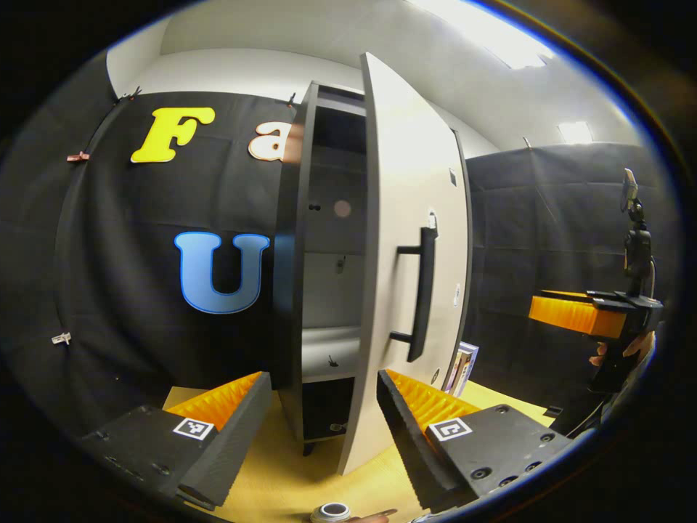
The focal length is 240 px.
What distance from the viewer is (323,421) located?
17.44 inches

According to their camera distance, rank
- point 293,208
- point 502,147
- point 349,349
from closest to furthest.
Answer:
1. point 293,208
2. point 349,349
3. point 502,147

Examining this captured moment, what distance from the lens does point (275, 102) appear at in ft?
2.584

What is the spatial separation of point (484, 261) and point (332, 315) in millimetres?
1060

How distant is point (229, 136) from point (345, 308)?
32.72 inches

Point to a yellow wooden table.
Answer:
[289, 479]

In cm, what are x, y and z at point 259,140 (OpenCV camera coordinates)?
(-33.6, -54.7, 75.2)

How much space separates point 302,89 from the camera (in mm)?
860

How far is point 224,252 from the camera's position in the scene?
68.4 cm

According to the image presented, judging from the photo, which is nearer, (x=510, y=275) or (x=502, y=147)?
(x=510, y=275)

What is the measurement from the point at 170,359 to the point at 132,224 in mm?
548

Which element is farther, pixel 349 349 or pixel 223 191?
pixel 223 191

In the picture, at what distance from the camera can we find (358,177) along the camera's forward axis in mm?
703

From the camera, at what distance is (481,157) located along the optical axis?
1.224 metres

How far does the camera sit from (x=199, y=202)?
0.635 metres

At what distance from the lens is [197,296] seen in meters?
0.635

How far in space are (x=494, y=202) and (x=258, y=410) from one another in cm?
152.7

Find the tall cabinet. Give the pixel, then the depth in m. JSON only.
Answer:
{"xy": [326, 240], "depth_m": 0.656}

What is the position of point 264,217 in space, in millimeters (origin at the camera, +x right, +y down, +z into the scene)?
(-289, -176, 757)

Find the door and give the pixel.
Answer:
(407, 194)
